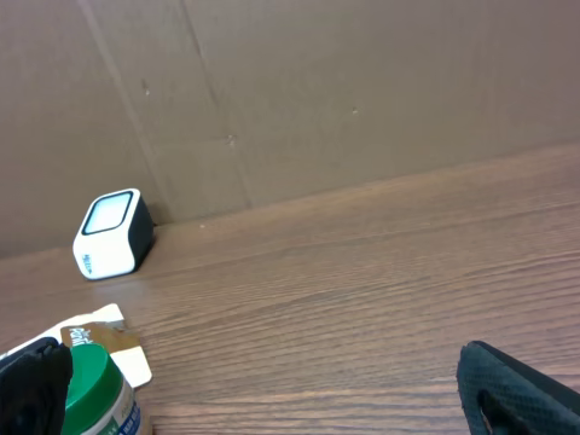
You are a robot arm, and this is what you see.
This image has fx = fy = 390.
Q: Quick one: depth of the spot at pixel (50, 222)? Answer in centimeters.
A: Approx. 73.1 centimeters.
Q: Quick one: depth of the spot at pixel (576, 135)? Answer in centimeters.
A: Approx. 56.1 centimeters.
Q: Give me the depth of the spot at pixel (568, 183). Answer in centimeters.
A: Approx. 47.3 centimeters.
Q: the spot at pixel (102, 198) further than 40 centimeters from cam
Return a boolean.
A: True
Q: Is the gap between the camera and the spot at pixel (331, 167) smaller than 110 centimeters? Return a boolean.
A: True
